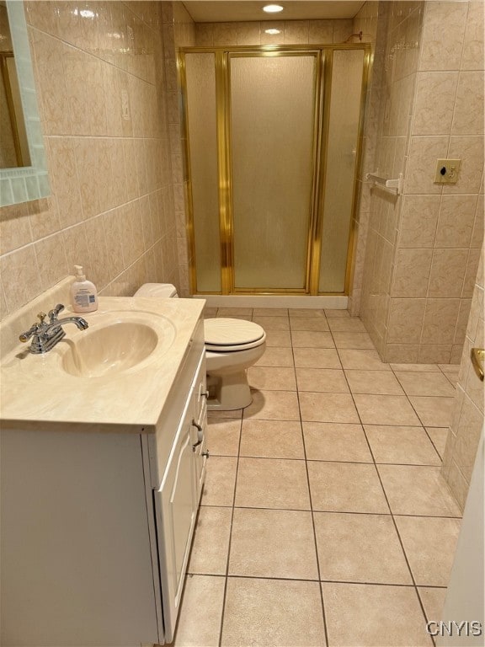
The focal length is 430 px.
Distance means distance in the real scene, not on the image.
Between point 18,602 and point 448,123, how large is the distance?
2.58 metres

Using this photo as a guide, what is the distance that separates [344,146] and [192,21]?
1583 mm

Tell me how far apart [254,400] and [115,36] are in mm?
1830

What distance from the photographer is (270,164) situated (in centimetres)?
323

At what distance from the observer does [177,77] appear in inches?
114

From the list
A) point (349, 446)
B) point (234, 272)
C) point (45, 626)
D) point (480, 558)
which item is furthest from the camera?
point (234, 272)

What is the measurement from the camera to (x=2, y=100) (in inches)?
43.8

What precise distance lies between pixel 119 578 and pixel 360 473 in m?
1.12

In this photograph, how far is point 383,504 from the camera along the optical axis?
64.7 inches

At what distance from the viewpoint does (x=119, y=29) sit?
194cm

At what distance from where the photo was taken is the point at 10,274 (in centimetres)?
115

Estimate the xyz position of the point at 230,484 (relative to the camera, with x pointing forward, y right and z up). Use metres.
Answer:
(1.73, -0.05, -0.65)

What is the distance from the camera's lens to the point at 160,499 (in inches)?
35.2

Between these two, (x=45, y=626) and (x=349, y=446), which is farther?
(x=349, y=446)

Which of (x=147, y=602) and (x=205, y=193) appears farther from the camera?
(x=205, y=193)

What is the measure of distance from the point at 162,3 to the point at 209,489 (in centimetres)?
288

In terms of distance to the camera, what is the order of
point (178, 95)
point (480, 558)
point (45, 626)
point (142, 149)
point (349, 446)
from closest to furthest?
point (480, 558) → point (45, 626) → point (349, 446) → point (142, 149) → point (178, 95)

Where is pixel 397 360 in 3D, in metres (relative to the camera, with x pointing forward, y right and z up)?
(2.68, 0.96, -0.23)

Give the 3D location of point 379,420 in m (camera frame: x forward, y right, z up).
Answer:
(2.13, 0.68, -0.48)

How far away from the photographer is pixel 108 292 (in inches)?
71.7

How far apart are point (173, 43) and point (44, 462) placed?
289 centimetres

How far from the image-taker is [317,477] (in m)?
1.77

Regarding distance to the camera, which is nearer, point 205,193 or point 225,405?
point 225,405
